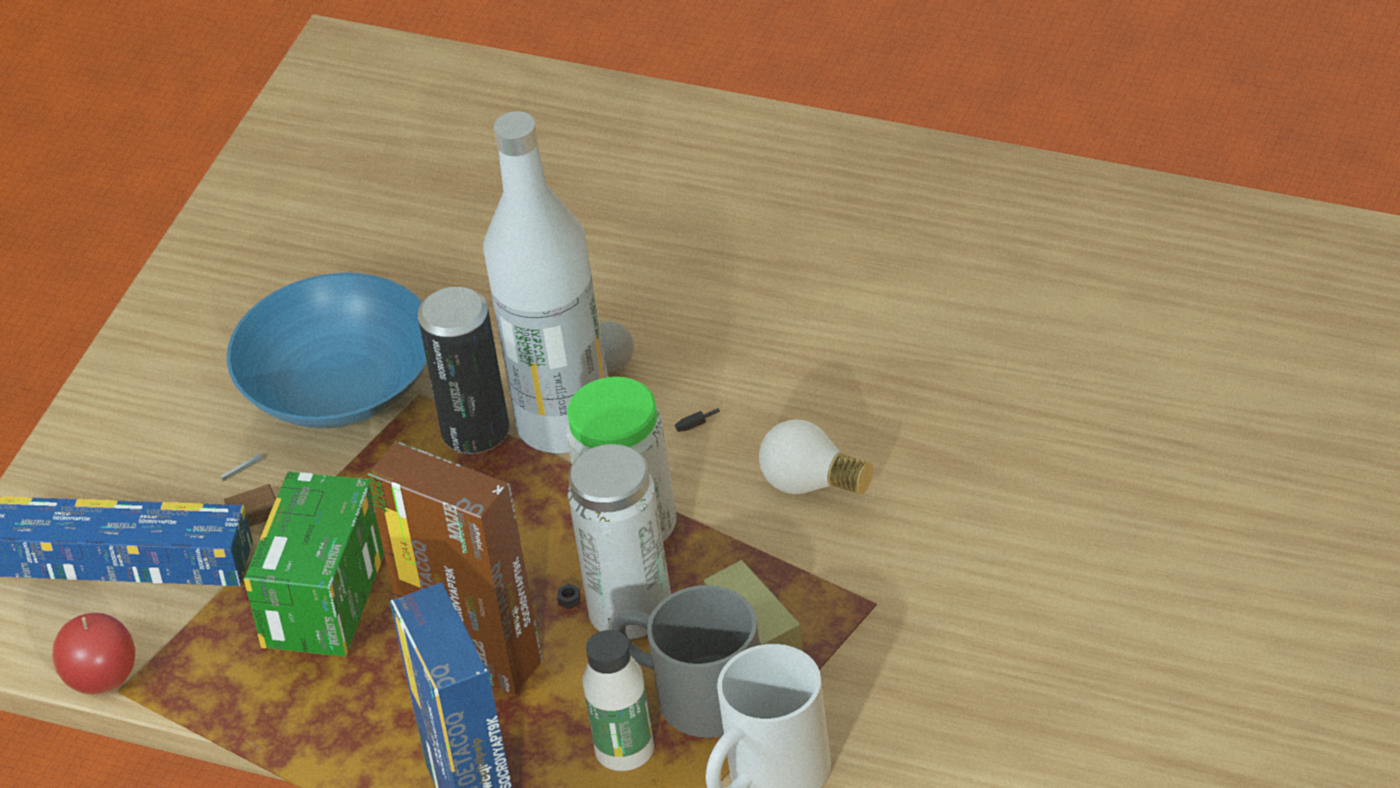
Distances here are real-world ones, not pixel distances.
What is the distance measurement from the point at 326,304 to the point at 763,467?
40.6cm

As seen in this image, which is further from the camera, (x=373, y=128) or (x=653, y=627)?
(x=373, y=128)

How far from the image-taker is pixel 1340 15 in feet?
16.354

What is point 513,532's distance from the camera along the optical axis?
3148 mm

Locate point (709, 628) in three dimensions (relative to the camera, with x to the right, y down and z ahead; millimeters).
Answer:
(7, 169, 3213)

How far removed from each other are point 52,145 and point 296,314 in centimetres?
161.4

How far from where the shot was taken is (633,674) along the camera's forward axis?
3.118m

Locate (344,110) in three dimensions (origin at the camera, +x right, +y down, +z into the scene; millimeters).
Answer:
(-297, -237, 3715)

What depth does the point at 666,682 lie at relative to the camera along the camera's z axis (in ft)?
10.366

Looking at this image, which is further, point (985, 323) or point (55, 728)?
point (55, 728)

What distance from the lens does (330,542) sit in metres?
3.252

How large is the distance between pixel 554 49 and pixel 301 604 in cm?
192.1

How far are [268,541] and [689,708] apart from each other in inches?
13.49

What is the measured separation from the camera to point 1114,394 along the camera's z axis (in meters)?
3.390

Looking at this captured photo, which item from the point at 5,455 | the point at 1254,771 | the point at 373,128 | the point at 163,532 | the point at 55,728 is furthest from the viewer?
the point at 5,455

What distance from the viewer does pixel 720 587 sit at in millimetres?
3183

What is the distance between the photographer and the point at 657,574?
322.2cm
